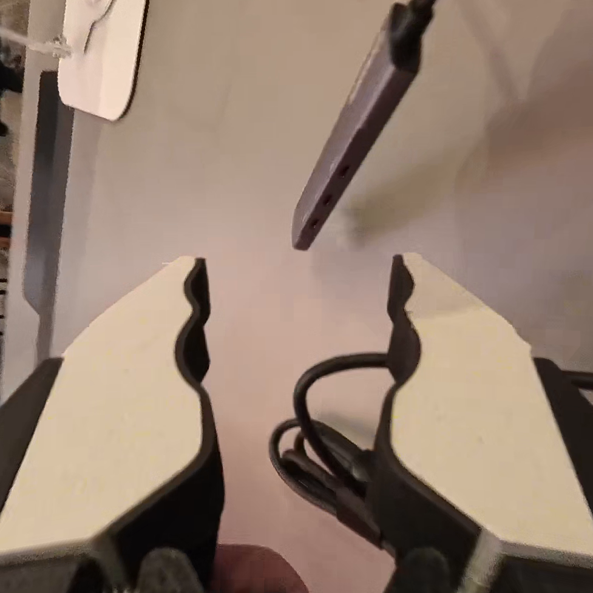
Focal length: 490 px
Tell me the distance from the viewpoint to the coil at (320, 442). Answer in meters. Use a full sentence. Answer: The camera sees the coil at (320, 442) at a depth of 0.186 meters.
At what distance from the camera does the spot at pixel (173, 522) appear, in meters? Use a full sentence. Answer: Looking through the camera, the spot at pixel (173, 522) is about 0.069 meters away.
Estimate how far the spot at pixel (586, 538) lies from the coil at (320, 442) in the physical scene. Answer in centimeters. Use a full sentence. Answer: The actual distance between the coil at (320, 442) and the spot at pixel (586, 538) is close to 13.0 centimeters.
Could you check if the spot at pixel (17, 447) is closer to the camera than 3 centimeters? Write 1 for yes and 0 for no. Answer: 0
